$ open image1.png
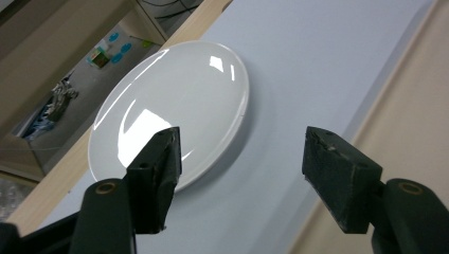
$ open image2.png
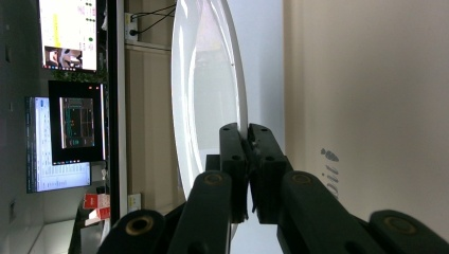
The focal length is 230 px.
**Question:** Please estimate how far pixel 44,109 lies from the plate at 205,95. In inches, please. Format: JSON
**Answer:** {"estimate_in": 179.5}

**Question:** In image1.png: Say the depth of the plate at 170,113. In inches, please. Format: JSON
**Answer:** {"estimate_in": 10.5}

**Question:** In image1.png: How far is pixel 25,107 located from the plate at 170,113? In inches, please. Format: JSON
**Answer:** {"estimate_in": 49.1}

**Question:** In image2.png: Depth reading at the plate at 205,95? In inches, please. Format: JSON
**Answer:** {"estimate_in": 7.7}

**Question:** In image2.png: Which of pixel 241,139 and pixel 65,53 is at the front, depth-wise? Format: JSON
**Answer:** {"estimate": "pixel 241,139"}

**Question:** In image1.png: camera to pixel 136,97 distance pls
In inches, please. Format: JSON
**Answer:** {"estimate_in": 11.8}

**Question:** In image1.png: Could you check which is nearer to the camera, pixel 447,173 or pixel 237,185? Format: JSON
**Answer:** {"estimate": "pixel 447,173"}

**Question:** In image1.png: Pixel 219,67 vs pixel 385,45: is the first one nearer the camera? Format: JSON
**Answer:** {"estimate": false}

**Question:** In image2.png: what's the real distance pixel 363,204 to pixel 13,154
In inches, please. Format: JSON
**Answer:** {"estimate_in": 186.6}

